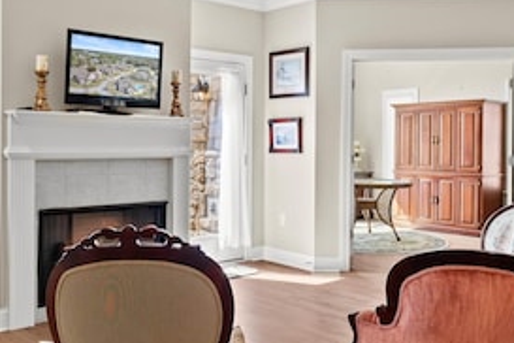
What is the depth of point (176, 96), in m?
4.805
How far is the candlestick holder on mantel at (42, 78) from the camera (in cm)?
405.1
